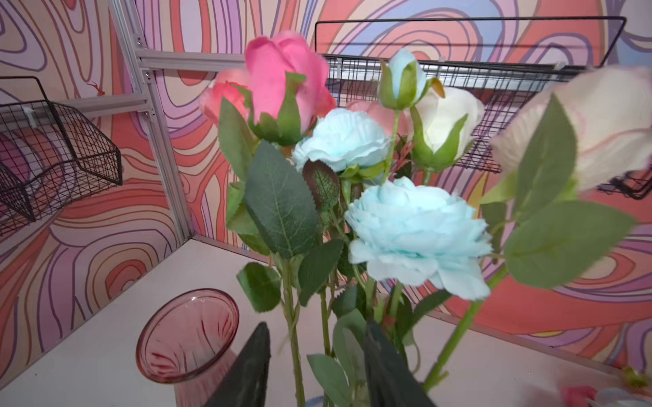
With a barrier placed midway between the vase at pixel (184,355) and the pale blue rose at pixel (422,239), which side of it in the image, right or left, would the arm reach to grab the vase at pixel (184,355)? Answer: Left.
Would moving the vase at pixel (184,355) rightward in the camera view bring it horizontally closer to the pale blue rose at pixel (422,239)? Answer: Yes.
